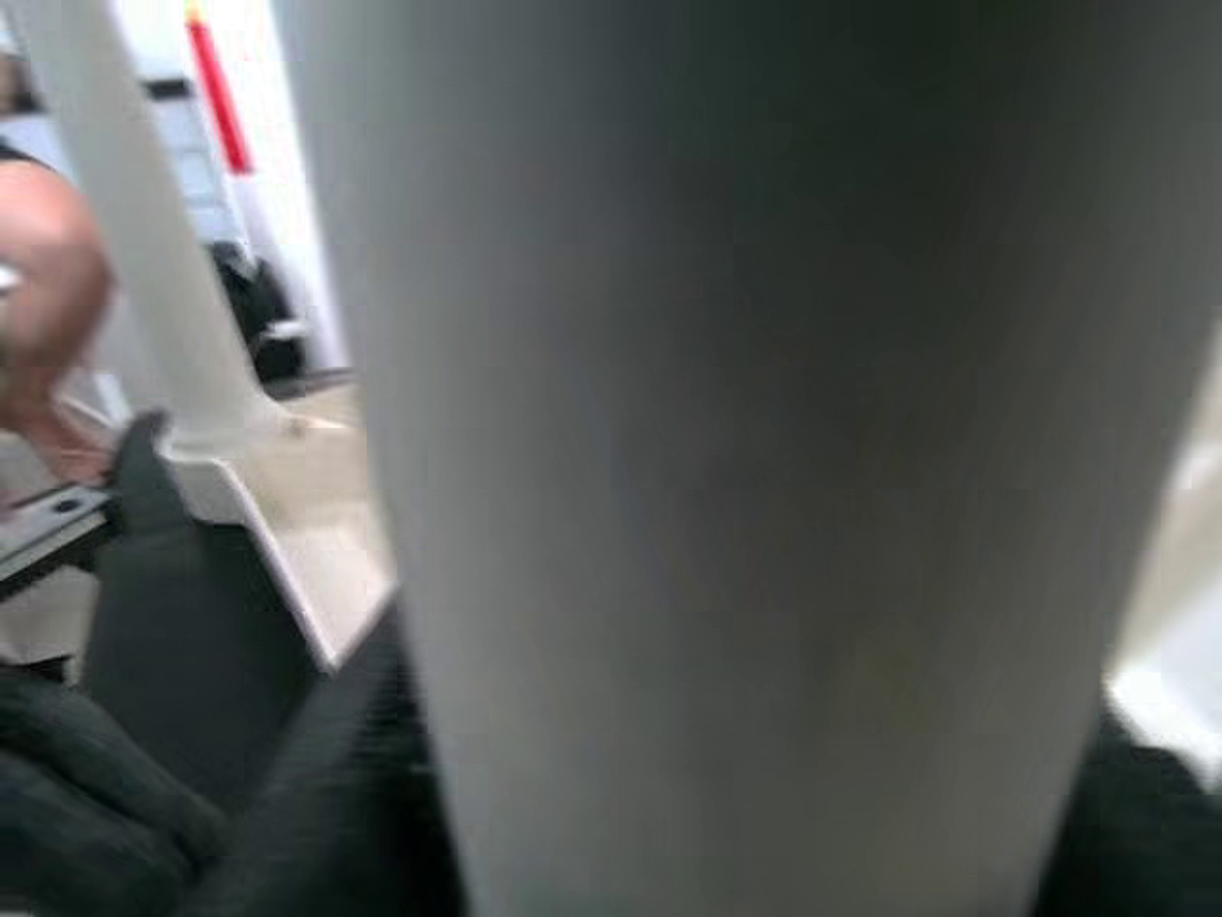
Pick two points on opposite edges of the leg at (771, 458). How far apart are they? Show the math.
Actual span ~ 5.7 cm
Edges: (375, 458), (1173, 458)
Span in the image = 1173 - 375 = 798 px
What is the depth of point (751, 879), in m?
0.062
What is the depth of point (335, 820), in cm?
6.1
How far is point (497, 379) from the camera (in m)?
0.049
